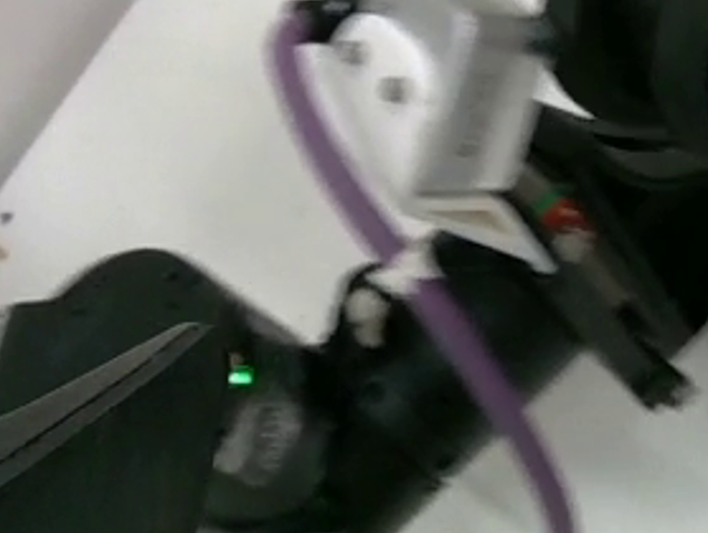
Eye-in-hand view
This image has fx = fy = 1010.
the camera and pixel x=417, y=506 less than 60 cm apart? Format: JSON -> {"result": true}
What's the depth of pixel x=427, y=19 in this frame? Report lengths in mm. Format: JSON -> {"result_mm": 200}
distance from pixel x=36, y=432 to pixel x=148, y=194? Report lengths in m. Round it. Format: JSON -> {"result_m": 0.53}
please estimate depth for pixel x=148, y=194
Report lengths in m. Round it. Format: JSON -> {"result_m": 0.63}
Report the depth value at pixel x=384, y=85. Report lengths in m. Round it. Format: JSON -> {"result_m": 0.21}
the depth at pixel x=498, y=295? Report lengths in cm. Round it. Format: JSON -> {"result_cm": 25}
